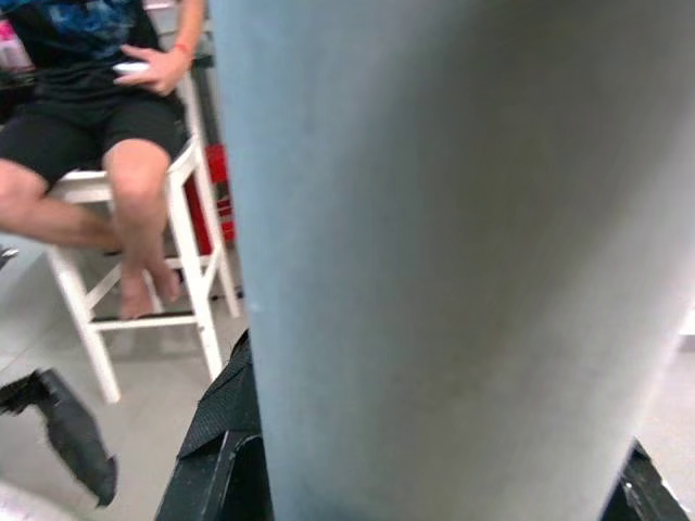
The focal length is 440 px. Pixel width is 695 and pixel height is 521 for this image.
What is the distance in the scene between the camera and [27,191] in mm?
870

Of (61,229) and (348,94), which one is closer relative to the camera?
(348,94)

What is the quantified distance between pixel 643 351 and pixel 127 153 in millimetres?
994

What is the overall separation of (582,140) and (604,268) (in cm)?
1.2

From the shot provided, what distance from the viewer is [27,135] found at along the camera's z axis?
88.5 centimetres

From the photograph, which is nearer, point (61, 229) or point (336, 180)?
point (336, 180)

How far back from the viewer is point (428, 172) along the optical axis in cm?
3.7

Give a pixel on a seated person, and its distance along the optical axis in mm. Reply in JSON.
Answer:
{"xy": [98, 130], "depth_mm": 954}

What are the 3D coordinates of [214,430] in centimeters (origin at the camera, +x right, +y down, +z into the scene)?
(-2.0, 2.7, 6.5)

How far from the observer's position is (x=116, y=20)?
91.9 cm

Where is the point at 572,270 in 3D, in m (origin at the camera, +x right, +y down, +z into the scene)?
(0.020, 0.002, 0.039)

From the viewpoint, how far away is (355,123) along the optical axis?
0.123 ft

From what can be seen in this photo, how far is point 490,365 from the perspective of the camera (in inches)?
1.69

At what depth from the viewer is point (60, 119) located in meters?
0.92

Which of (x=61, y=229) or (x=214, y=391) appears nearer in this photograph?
(x=214, y=391)

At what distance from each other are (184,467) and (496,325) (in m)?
0.05

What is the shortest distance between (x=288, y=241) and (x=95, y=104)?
1.10 metres

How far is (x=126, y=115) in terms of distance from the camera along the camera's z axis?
3.058ft
